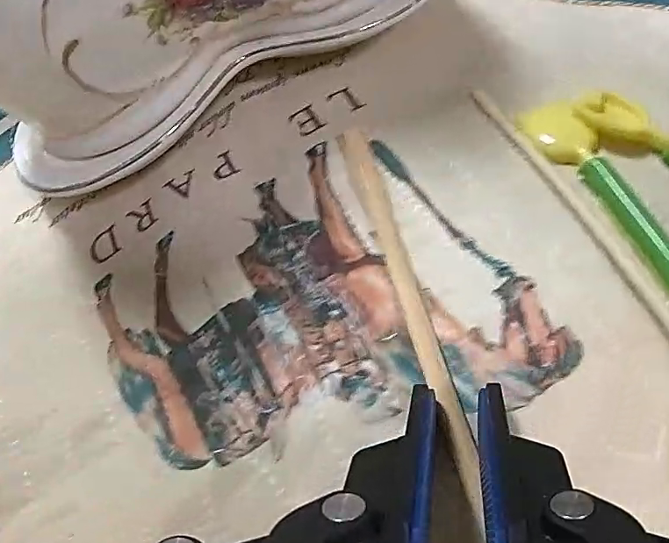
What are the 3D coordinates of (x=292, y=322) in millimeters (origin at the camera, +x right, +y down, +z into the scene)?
(-12, 14, 149)

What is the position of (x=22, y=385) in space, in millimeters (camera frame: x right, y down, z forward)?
(-109, 37, 160)

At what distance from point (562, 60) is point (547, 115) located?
3.5 cm

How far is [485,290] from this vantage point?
0.464ft

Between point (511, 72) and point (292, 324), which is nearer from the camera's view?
point (292, 324)

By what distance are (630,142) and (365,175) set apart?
0.288ft

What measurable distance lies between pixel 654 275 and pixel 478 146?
0.070 metres

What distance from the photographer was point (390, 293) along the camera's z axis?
0.484 feet

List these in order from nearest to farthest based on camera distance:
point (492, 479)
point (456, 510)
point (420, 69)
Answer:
point (492, 479)
point (456, 510)
point (420, 69)

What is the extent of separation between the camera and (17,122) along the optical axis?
0.225 m

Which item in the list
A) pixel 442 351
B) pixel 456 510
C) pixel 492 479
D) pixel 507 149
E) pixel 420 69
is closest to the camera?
pixel 492 479

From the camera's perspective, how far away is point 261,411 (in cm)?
13.9

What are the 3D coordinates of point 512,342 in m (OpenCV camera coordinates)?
(0.045, 0.018, 0.132)

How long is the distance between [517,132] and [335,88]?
0.070 meters

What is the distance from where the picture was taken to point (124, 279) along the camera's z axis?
17.2 centimetres

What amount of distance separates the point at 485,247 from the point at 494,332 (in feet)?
0.086

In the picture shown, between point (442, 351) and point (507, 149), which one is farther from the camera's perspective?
point (507, 149)

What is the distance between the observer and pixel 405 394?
0.434ft

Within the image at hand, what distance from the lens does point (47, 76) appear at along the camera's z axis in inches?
5.31

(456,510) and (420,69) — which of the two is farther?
(420,69)

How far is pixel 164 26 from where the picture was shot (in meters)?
0.148

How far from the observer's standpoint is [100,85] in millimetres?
148

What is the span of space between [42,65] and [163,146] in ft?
0.176
